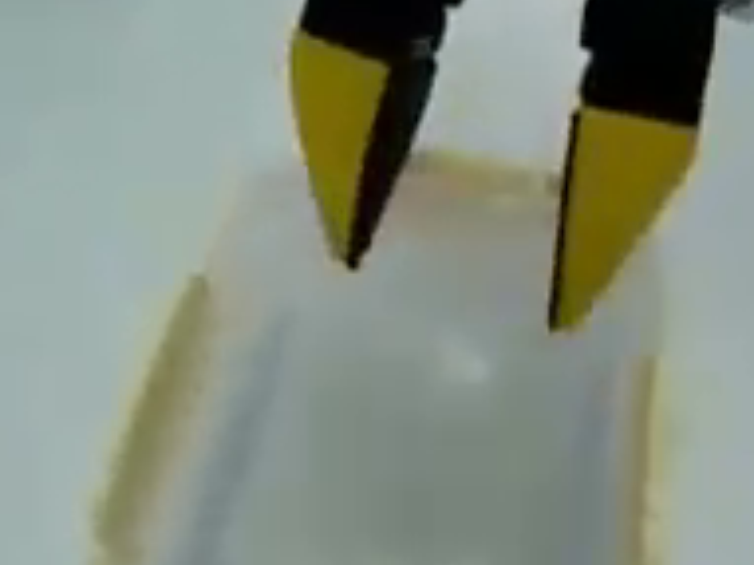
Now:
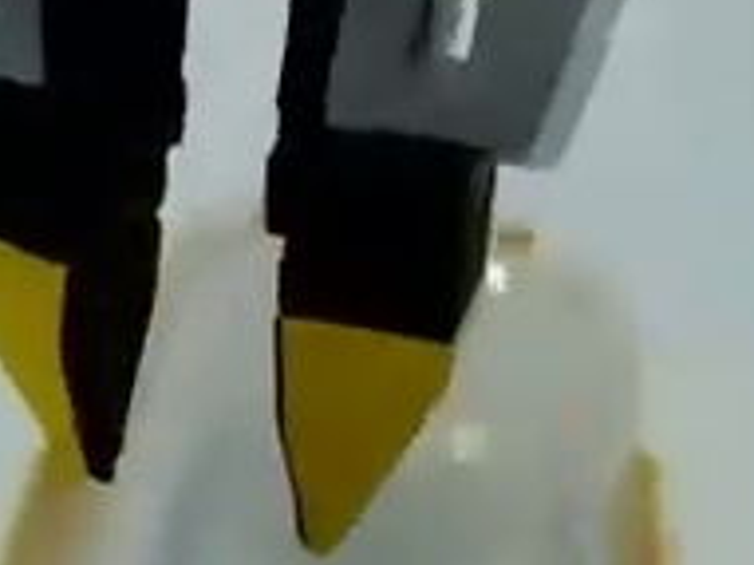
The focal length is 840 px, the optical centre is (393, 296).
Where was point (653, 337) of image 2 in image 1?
[667, 302]
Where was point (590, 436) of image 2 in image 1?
[608, 380]
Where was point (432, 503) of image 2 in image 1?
[466, 425]
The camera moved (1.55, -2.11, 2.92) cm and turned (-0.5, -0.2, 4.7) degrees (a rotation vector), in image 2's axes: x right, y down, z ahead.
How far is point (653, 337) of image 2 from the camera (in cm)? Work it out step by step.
Same point in image 1: (667, 302)
Lens distortion: too large to triangulate
Depth by eye ≈ 25.0 cm
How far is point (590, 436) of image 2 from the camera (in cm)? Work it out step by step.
Same point in image 1: (608, 380)
Lens distortion: small
Corrected for the turn = (608, 380) rotated by (0.5, 0.2, -4.7) degrees = (617, 355)
Disparity in y = 355 - 436 = -81 px
Pixels from centre = 355 - 296 = 59 px
Depth = (focal length · move down - pixels from centre · move ahead) / disparity = (840 · (-2.11) - 59 · 2.92) / (-81) = (-1772.4 - 172.28) / (-81) = -1944.68 / (-81) = 24.0 cm
